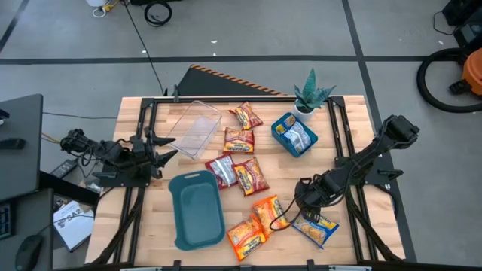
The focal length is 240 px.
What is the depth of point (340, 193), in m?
0.72
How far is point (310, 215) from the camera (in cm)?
84.3
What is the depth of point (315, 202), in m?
0.76
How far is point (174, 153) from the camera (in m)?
0.80
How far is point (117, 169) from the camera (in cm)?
89.2
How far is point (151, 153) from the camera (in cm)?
79.6
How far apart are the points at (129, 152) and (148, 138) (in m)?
0.08
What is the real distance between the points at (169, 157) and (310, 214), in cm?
53.0
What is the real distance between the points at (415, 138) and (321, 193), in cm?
30.3
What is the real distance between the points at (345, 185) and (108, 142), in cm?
72.9
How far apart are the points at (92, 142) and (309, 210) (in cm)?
77.6
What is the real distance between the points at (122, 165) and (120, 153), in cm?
6.2
